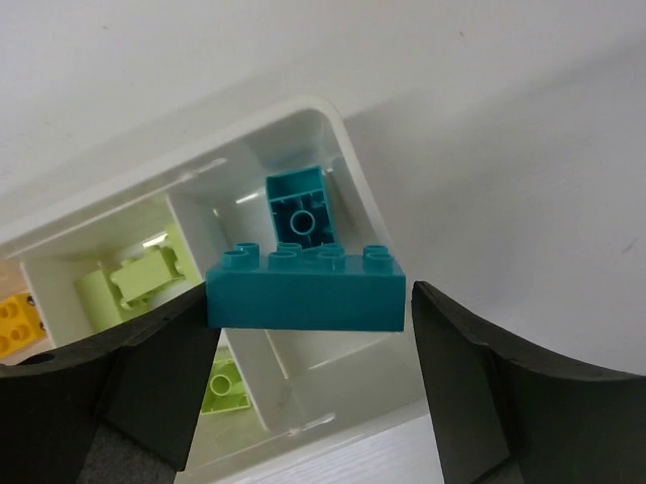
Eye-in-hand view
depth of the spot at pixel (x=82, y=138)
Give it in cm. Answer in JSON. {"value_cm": 26.4}
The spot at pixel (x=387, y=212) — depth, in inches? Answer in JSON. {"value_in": 9.9}
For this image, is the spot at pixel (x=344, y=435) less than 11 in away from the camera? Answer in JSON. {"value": true}
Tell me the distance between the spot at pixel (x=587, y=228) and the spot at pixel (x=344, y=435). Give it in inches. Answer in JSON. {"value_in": 7.7}
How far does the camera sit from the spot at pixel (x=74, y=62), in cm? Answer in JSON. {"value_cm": 26.4}
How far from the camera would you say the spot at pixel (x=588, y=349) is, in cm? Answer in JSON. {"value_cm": 24.7}
